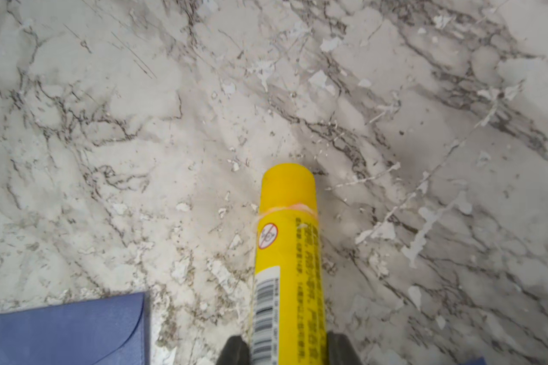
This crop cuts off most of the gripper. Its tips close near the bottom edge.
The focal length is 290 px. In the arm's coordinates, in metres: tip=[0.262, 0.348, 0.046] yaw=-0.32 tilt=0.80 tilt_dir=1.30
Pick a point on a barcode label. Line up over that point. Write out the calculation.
Barcode label: pixel (267, 279)
Spot straight below the gripper: (281, 355)
Gap right in the image ≈ -0.005 m
Gap up in the image ≈ 0.022 m
Image right, in the arm's axes = (cos(yaw), sin(yaw)) = (cos(-0.32), sin(-0.32)) = (0.949, -0.315)
Image up, in the arm's axes = (-sin(yaw), cos(yaw)) = (0.315, 0.949)
Move = gap right × image right + gap up × image up = -0.005 × (0.949, -0.315) + 0.022 × (0.315, 0.949) = (0.002, 0.022) m
New position = tip + move = (0.262, 0.348) + (0.002, 0.022) = (0.264, 0.370) m
Length of the move = √(0.002² + 0.022²) = 0.022 m
Lined up to begin with (within 0.02 m)? 0.022 ≥ 0.02, so no
